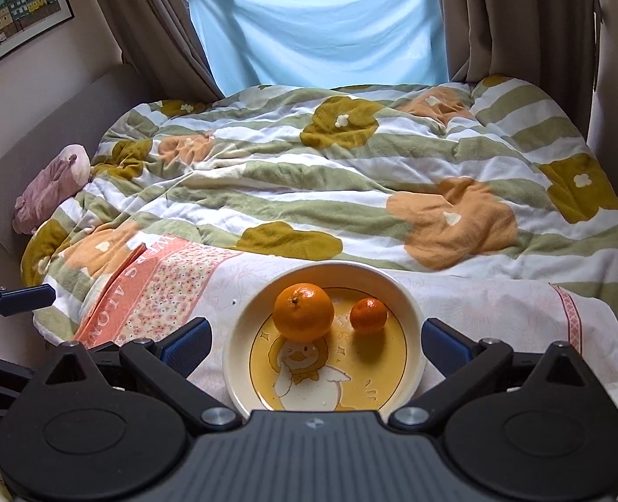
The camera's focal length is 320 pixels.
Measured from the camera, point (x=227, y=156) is 1.020 m away.
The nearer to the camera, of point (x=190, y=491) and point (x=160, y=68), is point (x=190, y=491).
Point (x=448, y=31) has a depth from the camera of 0.915 m.
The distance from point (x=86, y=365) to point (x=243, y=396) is 0.253 m.
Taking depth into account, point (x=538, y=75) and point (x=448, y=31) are 0.370 m apart.
